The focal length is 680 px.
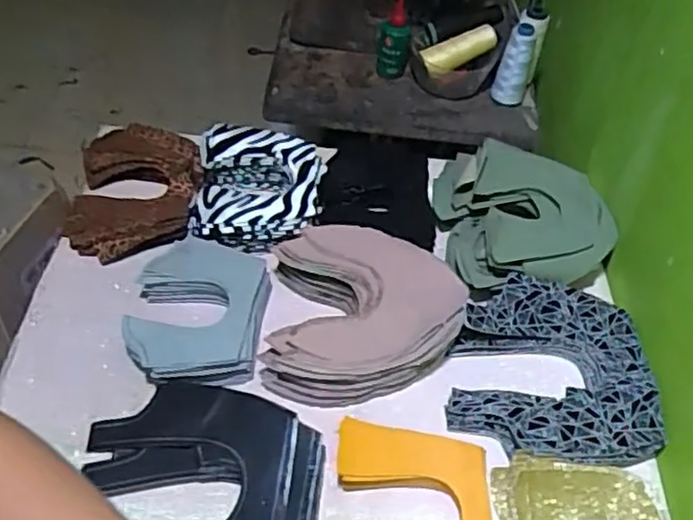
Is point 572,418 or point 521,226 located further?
point 521,226

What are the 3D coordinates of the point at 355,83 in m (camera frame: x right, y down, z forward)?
(0.014, -0.259, 0.998)

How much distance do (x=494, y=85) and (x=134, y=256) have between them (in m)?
0.548

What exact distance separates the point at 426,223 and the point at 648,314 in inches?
9.92

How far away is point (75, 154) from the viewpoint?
1.839m

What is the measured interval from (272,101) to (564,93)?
1.408 ft

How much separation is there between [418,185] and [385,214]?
60mm

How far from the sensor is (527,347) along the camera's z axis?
26.80 inches

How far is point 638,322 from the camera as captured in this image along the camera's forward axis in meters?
0.688

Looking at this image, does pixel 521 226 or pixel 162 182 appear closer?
pixel 521 226

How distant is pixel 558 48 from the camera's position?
1.039 metres

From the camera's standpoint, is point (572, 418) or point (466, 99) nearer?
point (572, 418)

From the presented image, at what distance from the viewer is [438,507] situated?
57.9 cm

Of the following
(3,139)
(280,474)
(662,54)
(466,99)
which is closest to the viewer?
(280,474)

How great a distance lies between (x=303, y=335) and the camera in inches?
24.26

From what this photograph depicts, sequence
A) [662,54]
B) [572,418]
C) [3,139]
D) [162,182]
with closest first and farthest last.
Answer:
[572,418]
[662,54]
[162,182]
[3,139]

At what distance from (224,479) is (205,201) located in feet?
0.977

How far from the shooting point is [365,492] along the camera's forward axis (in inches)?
22.91

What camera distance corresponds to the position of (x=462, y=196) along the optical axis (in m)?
0.764

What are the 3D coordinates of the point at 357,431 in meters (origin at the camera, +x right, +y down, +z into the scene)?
(0.010, 0.149, 0.591)

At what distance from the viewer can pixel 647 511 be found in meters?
0.577

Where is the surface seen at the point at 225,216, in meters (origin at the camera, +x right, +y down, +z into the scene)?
(-0.126, -0.045, 0.710)

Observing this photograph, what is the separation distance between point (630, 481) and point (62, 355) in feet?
1.728
